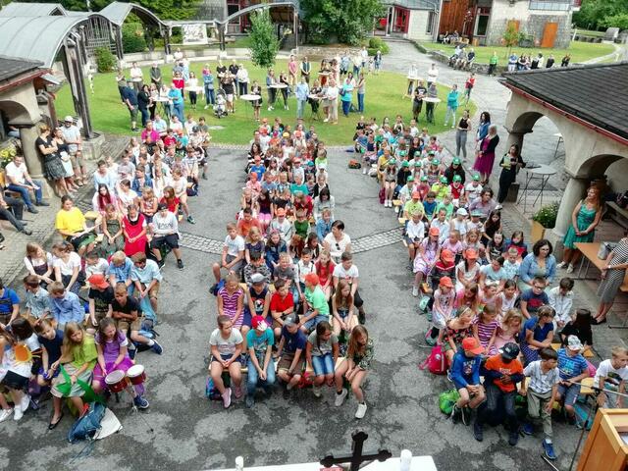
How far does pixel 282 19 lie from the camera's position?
136ft

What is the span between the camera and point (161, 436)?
6277 millimetres

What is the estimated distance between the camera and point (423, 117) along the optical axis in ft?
73.9

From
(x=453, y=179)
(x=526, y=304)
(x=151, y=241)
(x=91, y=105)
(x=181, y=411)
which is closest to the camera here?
(x=181, y=411)

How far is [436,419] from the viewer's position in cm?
669

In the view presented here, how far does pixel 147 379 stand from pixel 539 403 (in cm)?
548

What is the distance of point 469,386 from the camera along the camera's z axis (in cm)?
638

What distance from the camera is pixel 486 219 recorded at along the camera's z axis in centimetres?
1098

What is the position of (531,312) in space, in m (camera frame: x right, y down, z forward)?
(3.65, 1.29, 8.18)

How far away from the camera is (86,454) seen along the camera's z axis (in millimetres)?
5980

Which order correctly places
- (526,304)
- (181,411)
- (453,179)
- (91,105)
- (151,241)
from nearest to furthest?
(181,411)
(526,304)
(151,241)
(453,179)
(91,105)

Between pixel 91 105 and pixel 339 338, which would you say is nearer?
pixel 339 338

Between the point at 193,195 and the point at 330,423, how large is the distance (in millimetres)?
8805

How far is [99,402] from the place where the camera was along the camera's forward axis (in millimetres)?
6406

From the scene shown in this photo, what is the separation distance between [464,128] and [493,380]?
11.3 metres

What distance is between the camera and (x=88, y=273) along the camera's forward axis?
27.0 ft

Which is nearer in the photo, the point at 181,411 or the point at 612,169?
the point at 181,411

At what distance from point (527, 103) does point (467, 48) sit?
3644cm

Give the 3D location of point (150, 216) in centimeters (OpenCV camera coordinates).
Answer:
(-351, -41, 1045)

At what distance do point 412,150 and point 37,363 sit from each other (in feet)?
37.0

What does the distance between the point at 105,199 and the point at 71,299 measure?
3.56 metres

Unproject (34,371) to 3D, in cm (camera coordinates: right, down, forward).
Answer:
(-380, 185, 662)

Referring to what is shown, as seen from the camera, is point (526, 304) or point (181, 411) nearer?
point (181, 411)
